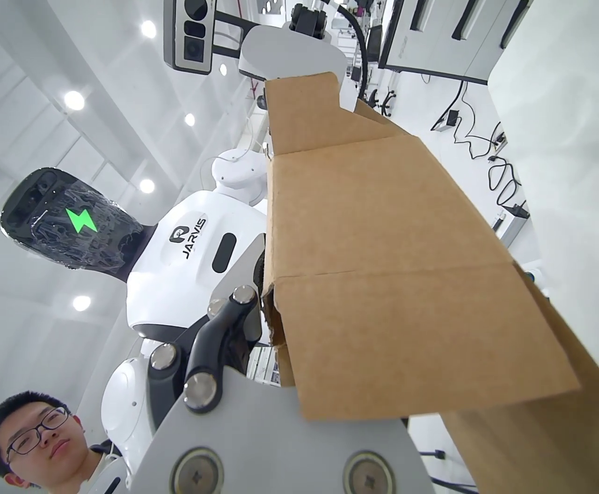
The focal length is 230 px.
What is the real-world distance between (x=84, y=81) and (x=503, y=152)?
455.2 cm

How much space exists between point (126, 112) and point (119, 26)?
3.925 feet

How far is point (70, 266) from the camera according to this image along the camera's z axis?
0.38 metres

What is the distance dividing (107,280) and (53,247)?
12.993 ft

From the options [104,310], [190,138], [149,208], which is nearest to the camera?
[104,310]

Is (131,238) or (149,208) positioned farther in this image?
(149,208)

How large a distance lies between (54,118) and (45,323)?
2557mm

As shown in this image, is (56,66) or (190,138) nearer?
(56,66)

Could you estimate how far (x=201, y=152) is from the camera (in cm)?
490.6

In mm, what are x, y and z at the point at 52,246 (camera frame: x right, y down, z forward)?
(-395, 2, 357)

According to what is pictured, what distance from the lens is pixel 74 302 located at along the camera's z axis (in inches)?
118.65

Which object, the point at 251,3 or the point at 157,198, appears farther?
the point at 251,3

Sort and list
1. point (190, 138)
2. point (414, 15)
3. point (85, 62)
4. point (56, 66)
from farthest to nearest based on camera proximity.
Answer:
1. point (190, 138)
2. point (85, 62)
3. point (56, 66)
4. point (414, 15)

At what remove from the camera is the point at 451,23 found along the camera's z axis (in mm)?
558

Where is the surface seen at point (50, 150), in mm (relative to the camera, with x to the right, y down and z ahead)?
(-2837, -1137, 2480)

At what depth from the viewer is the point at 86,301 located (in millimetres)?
3162

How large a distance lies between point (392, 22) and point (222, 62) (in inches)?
233.12

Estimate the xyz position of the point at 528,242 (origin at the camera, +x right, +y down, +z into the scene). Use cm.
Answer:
(114.4, -1.6, 96.8)

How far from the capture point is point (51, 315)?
274.9cm

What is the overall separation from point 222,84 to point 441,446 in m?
6.75

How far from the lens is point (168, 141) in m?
4.11

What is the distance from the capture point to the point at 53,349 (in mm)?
2800

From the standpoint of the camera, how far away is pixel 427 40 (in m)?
0.62
